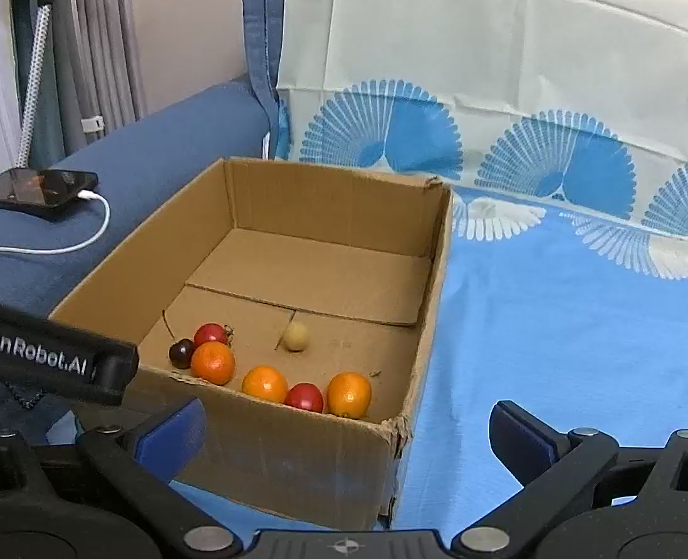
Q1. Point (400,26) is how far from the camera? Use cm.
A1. 66.3 centimetres

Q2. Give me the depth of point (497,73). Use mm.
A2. 650 millimetres

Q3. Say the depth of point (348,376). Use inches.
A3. 14.3 inches

